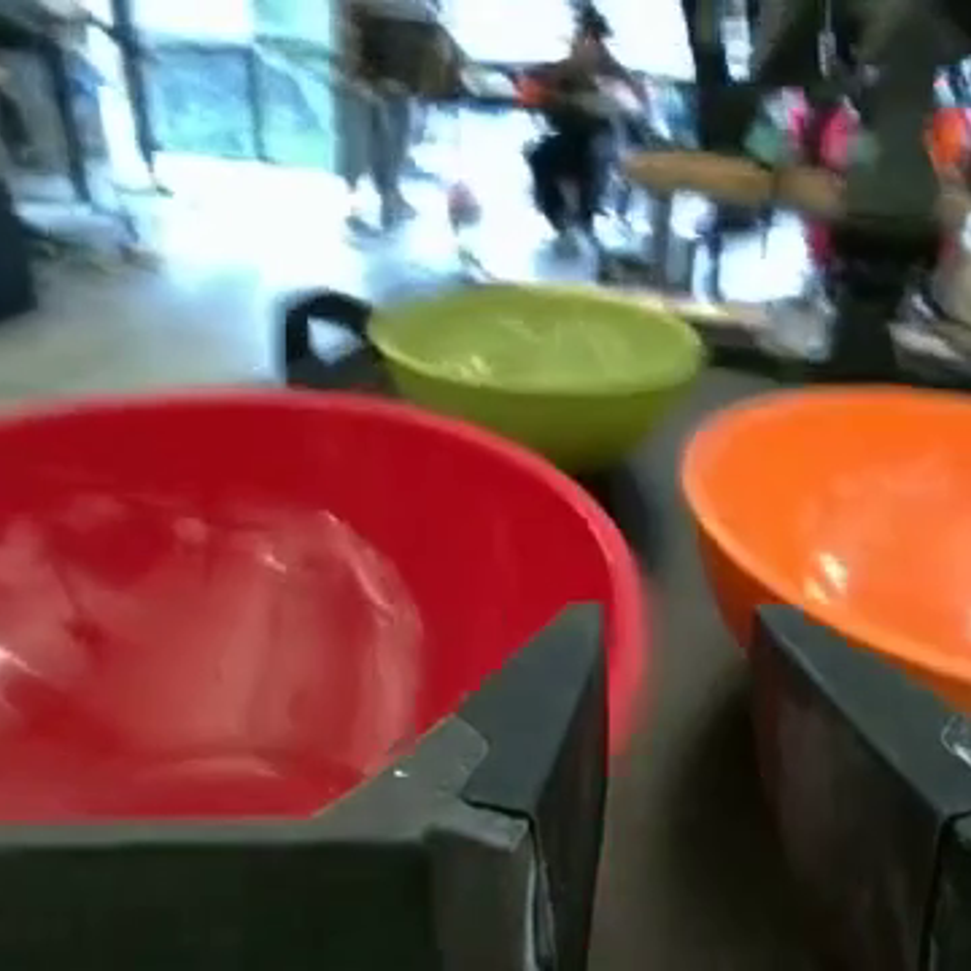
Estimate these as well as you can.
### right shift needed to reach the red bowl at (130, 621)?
Nope.

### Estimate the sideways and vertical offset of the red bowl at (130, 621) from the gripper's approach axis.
17.5cm to the left, then 9.2cm down.

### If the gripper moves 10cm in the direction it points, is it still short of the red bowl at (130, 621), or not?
Yep.

